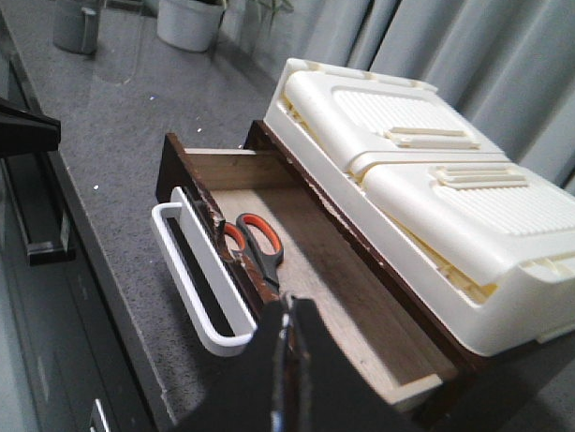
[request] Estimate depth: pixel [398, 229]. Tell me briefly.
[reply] Judging by eye, pixel [398, 229] is 362 mm from the camera.
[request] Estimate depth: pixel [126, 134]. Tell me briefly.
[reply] Judging by eye, pixel [126, 134] is 799 mm from the camera.
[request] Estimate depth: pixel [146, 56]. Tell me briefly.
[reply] Judging by eye, pixel [146, 56] is 1131 mm from the camera.
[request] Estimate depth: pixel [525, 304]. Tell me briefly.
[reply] Judging by eye, pixel [525, 304] is 299 mm from the camera.
